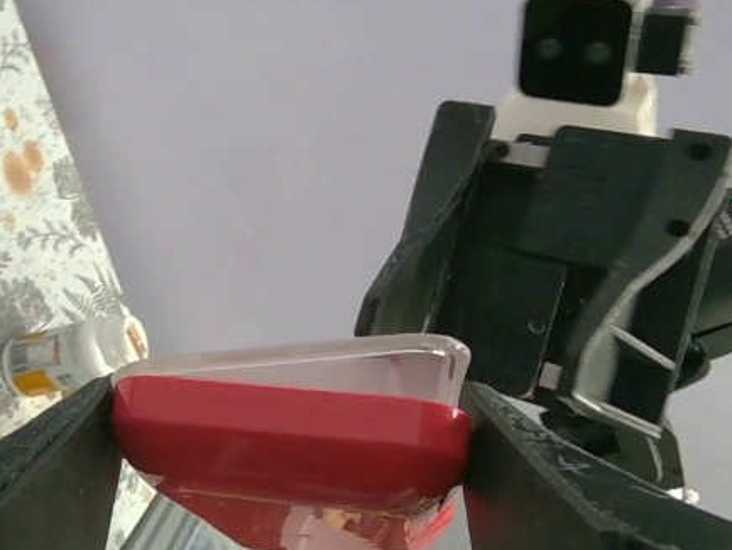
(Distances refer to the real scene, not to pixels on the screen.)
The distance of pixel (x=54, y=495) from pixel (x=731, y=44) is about 76.0 cm.
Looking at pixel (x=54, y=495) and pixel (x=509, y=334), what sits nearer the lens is pixel (x=54, y=495).
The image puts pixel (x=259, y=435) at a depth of 11.3 cm.
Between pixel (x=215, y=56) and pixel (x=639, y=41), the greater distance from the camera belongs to pixel (x=215, y=56).
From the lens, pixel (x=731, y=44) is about 70.9 cm away.
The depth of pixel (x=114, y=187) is 78.5 cm.
